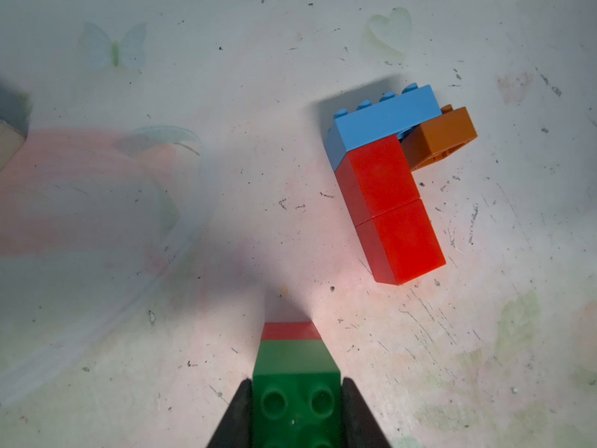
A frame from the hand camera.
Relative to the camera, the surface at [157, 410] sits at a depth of 5.8 inches.
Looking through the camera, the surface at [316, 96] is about 7.1 inches away.
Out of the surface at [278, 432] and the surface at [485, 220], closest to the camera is the surface at [278, 432].
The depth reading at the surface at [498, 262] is 7.0 inches.
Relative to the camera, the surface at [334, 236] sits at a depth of 6.7 inches.
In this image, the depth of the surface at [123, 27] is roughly 6.9 inches.
